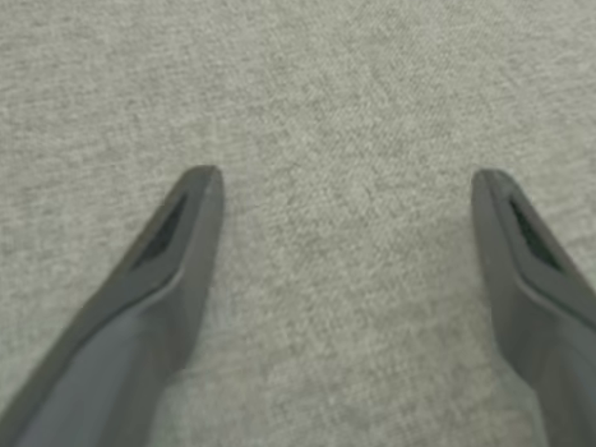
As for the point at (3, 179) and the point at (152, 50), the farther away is the point at (152, 50).
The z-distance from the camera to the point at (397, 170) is 0.110 m.
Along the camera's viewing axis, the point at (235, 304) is 0.094 m out.
